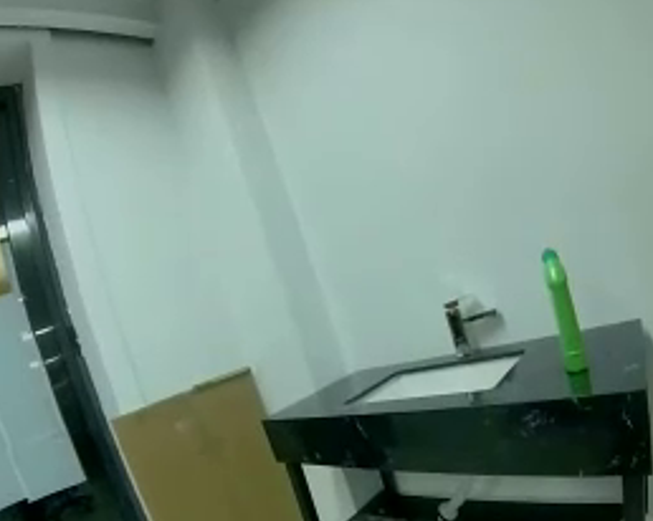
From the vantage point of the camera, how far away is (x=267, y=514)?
1292 millimetres

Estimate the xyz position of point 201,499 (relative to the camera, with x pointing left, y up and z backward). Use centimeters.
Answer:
(46.2, -84.3, -115.3)

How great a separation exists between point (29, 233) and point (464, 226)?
1683 millimetres

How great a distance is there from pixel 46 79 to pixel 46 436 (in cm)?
144.8

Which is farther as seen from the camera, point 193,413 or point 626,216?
point 193,413

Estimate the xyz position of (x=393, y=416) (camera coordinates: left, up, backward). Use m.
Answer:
(-0.146, -0.324, -0.755)

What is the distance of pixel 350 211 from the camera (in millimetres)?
1416

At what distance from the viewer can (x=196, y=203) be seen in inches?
65.51

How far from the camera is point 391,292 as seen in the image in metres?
1.33

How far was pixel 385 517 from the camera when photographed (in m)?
1.09

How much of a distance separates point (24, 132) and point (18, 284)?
71.1 cm

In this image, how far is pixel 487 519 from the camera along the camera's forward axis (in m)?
0.91

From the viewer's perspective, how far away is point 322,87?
1436mm

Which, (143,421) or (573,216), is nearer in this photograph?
(573,216)

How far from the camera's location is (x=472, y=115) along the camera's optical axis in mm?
1096

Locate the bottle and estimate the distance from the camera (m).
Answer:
(568, 335), 0.630 m

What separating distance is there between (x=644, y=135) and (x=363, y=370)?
1164 millimetres

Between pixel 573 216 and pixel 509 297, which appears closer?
pixel 573 216
